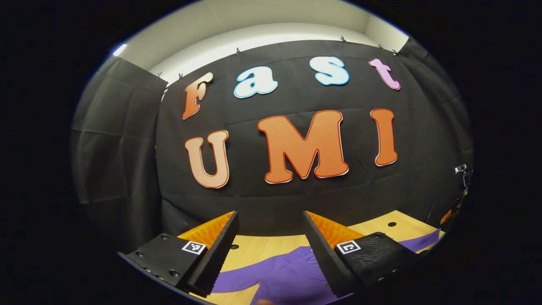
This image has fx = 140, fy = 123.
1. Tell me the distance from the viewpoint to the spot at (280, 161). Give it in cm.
59.3 cm
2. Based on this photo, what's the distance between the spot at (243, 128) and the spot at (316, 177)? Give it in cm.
43.2 cm
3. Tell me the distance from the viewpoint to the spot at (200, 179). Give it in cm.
70.6 cm
